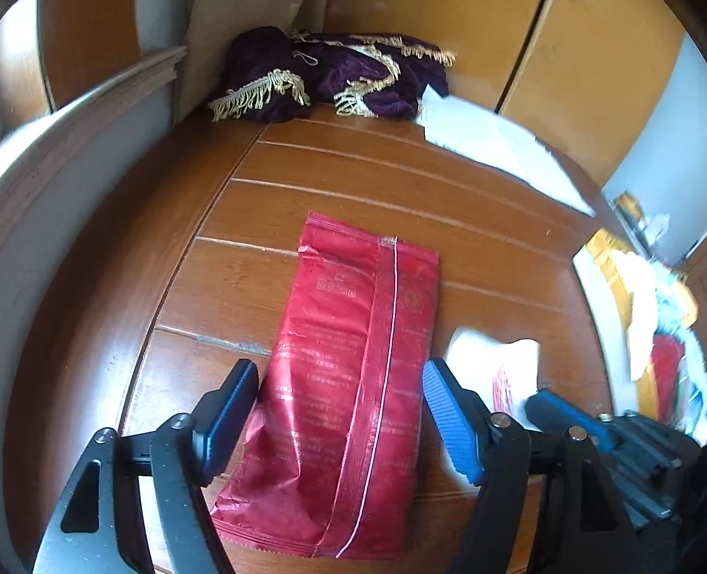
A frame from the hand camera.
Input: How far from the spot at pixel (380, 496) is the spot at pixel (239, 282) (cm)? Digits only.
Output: 13.0
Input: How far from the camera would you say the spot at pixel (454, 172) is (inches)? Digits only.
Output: 10.6
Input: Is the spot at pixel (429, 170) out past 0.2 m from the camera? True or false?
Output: true
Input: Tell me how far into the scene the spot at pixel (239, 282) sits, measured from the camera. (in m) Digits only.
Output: 0.153
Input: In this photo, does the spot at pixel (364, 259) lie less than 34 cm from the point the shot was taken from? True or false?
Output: true
